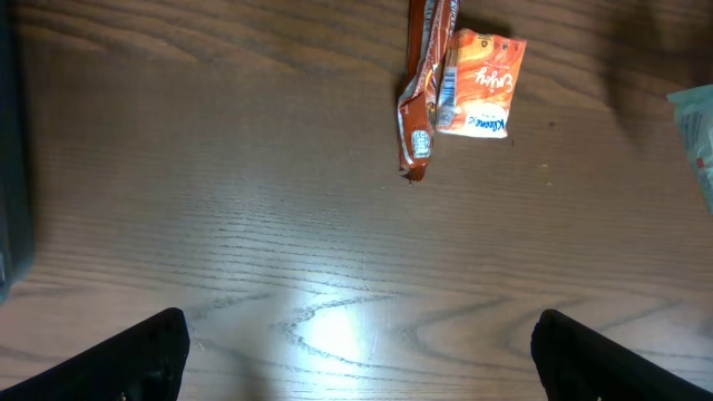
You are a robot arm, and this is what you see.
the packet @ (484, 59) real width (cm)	5.3
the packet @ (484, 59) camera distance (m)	0.257
